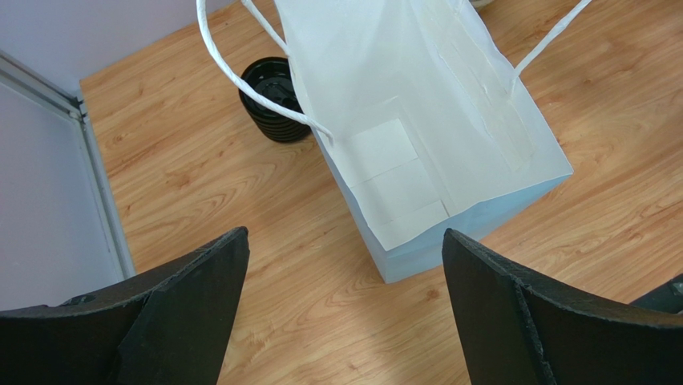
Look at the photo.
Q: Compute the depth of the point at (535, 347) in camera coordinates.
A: 3.0 in
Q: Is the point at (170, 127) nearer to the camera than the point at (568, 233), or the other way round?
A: the point at (568, 233)
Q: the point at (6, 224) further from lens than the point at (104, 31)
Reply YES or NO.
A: NO
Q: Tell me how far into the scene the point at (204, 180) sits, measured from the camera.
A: 20.2 in
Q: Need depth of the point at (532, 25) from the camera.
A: 20.6 in
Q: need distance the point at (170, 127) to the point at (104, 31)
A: 7.4 in
